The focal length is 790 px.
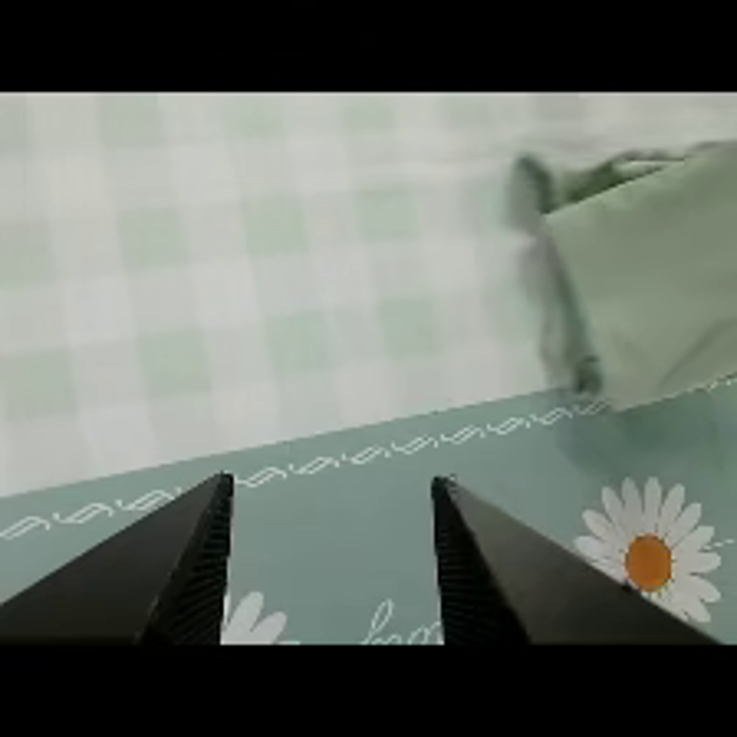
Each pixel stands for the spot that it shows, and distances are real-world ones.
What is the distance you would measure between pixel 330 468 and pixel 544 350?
0.178m

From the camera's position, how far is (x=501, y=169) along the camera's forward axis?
568 millimetres

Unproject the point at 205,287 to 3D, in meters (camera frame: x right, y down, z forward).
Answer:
(-0.085, -0.058, 0.490)

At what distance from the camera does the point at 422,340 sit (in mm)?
528

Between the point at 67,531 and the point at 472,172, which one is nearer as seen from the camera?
the point at 67,531

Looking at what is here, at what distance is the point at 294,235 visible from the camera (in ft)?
1.684

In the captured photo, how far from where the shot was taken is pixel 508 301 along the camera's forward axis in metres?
0.553

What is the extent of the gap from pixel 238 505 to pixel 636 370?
0.885 ft

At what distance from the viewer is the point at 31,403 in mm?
448

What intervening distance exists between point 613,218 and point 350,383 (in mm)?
199

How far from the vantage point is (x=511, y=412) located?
540mm

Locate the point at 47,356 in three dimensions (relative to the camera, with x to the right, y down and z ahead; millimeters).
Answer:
(-170, -14, 455)

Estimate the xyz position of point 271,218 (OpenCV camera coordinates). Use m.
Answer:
(-0.046, -0.105, 0.510)

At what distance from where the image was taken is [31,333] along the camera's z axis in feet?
1.490

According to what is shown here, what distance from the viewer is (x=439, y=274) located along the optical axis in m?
0.540

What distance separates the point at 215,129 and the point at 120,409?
0.191 m

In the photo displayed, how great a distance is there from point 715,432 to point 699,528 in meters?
0.073

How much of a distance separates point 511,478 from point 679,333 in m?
0.142

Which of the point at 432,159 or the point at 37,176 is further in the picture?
the point at 432,159

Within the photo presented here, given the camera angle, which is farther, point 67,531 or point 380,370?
point 380,370

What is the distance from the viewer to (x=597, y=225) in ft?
1.678
